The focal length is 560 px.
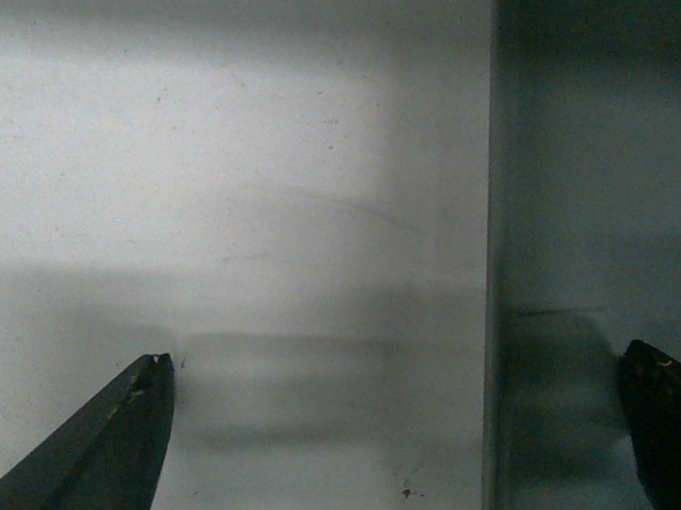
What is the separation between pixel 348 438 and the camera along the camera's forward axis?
104 mm

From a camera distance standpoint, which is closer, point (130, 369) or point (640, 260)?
point (130, 369)

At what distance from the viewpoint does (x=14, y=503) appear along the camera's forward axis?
6.5 cm

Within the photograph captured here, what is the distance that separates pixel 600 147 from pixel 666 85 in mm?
19

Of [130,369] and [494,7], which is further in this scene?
[494,7]

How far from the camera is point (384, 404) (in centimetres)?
10.5

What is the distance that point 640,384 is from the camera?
0.299ft

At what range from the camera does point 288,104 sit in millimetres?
107

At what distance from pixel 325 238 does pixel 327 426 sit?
0.035 m

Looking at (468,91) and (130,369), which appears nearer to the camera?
(130,369)

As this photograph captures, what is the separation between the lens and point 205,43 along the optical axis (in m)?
0.107

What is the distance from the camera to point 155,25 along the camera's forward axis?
108mm

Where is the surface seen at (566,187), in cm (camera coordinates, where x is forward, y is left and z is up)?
(11.1, -4.5, 1.4)

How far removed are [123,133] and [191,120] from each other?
13mm

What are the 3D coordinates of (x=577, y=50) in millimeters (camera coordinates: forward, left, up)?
(109, -46, 40)

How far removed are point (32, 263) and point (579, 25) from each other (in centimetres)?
11.5

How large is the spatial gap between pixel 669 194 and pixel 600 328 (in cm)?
3.2

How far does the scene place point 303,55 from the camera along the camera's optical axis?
108 mm

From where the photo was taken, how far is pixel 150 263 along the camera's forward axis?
0.348ft

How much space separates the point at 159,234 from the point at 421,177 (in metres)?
0.052

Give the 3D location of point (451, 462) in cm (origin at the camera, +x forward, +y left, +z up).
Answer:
(10.3, -2.0, -3.8)
